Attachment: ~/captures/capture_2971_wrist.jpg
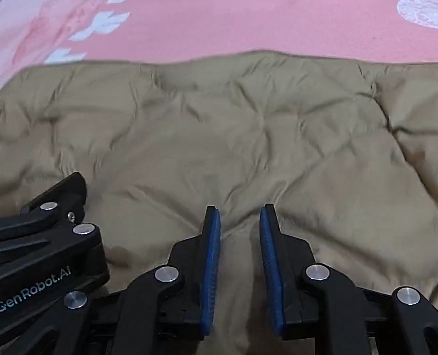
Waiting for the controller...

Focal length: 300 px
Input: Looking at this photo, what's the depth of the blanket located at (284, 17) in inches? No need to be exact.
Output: It's roughly 15 in from the lens.
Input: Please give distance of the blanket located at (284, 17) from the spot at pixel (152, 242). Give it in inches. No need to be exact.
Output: Around 15 in.
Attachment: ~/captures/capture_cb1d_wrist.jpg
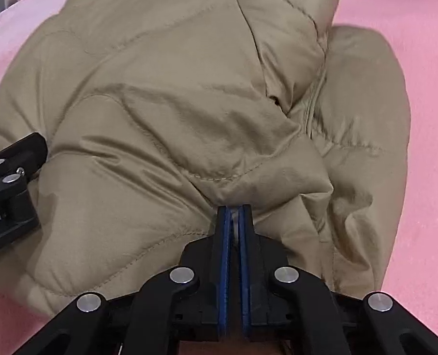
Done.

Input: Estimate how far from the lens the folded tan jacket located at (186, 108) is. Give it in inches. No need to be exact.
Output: It's about 4 in away.
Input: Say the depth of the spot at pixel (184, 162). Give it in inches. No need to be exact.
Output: Maybe 4 in.
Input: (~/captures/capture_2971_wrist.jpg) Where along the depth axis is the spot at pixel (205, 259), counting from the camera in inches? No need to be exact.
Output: I'd estimate 4 in.
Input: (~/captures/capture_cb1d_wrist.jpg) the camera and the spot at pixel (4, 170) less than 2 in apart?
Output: Nope.
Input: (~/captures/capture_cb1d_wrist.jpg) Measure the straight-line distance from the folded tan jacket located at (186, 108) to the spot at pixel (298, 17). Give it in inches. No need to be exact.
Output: That's roughly 3 in.
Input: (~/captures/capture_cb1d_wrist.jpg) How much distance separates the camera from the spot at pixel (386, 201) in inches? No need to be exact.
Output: Close to 4 in.
